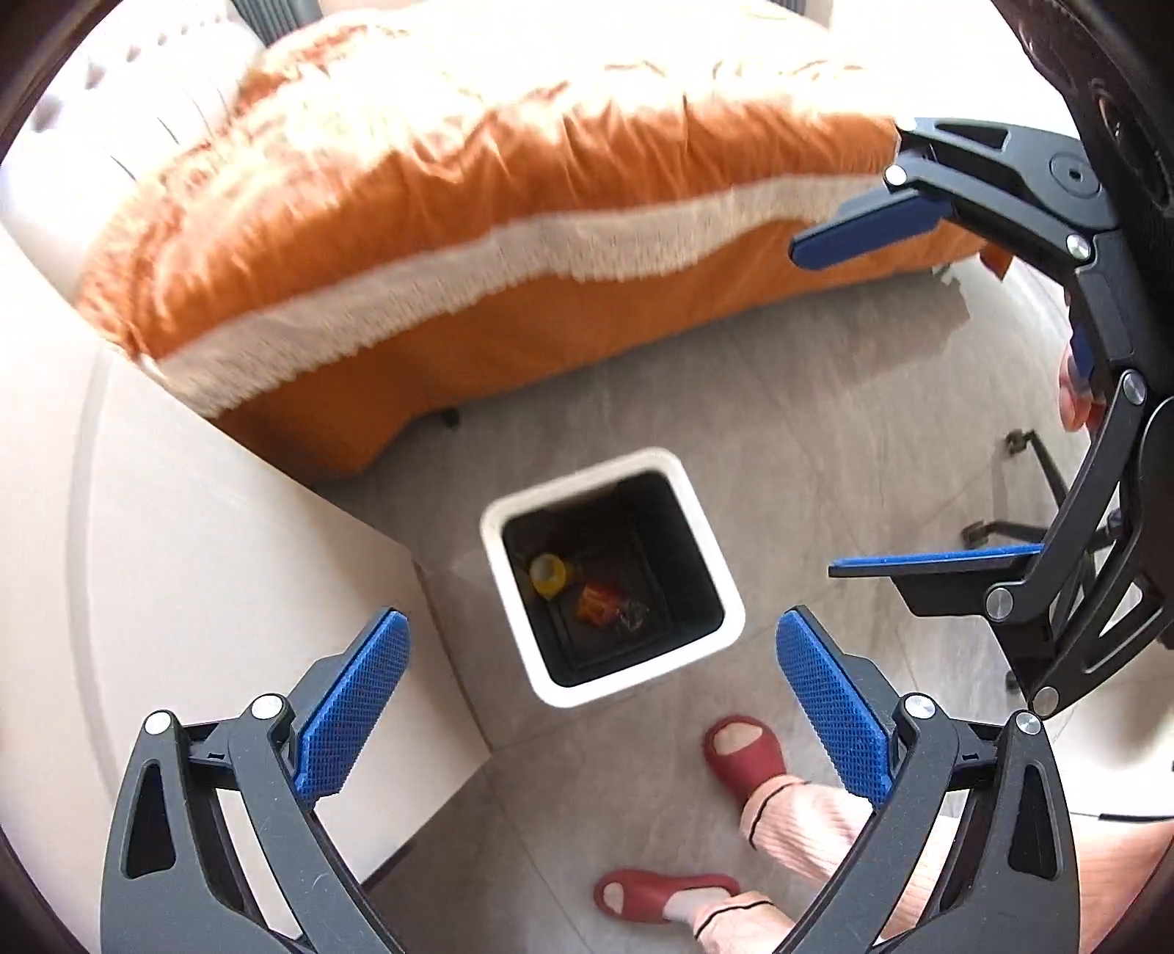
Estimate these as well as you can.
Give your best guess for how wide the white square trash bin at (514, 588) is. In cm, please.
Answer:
Probably around 21.4 cm.
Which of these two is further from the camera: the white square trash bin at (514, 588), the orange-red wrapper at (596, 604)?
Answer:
Probably the orange-red wrapper.
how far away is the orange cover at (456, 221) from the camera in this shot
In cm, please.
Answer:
Its depth is about 34.9 cm.
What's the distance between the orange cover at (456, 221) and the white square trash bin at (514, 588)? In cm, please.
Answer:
I get 35.1 cm.
